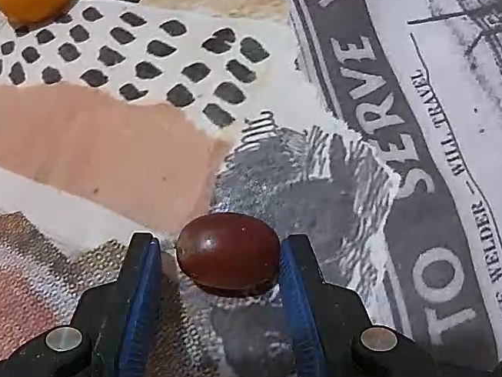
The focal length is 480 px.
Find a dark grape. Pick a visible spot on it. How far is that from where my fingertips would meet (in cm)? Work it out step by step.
Where the fingertips would meet: at (219, 265), depth ≈ 12.9 cm
Dark grape: at (227, 251), depth ≈ 11.5 cm
Forward = object depth − fingertip depth = 11.5 − 12.9 = -1.4 cm
Right of the fingertips ≈ 0.2 cm
Down from the fingertips ≈ -0.8 cm
Total distance = √(forward² + right² + down²) = √((-1.4)² + 0.2² + (-0.8)²) = 1.6 cm
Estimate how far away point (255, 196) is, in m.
0.14
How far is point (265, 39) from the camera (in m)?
0.17
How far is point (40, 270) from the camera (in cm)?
12.8
